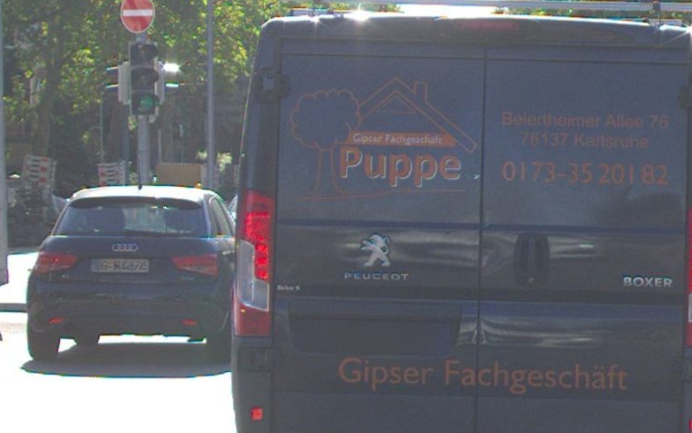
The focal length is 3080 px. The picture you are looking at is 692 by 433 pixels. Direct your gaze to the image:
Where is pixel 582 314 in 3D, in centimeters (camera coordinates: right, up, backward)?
(94, -39, -1217)

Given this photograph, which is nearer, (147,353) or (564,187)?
(564,187)

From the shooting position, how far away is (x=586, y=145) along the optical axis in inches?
479

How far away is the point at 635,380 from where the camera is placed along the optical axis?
39.9ft

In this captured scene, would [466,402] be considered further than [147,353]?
No

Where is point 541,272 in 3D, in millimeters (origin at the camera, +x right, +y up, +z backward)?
(776, -220, -12196)

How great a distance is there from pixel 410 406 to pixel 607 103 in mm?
1428

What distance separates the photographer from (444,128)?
12.2 meters

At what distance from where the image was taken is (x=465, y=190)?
12186 millimetres

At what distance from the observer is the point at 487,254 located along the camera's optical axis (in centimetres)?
1219

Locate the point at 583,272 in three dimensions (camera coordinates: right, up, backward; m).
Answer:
(0.94, -0.22, -12.18)

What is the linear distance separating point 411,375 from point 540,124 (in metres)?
1.12

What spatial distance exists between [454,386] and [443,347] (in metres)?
0.22

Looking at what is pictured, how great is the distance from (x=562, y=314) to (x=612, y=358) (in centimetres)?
27

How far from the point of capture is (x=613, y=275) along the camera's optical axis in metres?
12.2

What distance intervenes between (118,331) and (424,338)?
12.4m

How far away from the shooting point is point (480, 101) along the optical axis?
40.0 ft

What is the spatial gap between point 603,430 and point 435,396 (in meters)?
0.68

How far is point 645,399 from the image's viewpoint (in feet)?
39.8

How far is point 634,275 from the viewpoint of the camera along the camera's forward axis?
1215 centimetres
